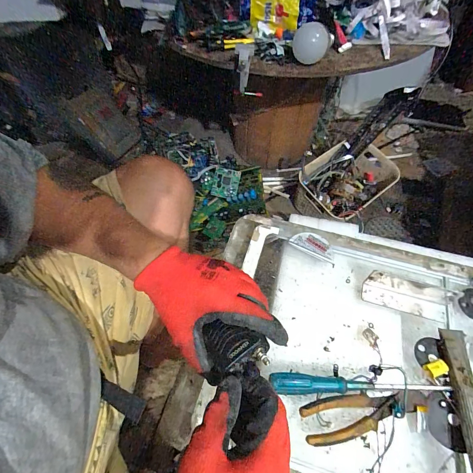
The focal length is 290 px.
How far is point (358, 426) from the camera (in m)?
0.379
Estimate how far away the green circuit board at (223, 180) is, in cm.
93.7
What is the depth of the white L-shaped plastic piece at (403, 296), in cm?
46.7
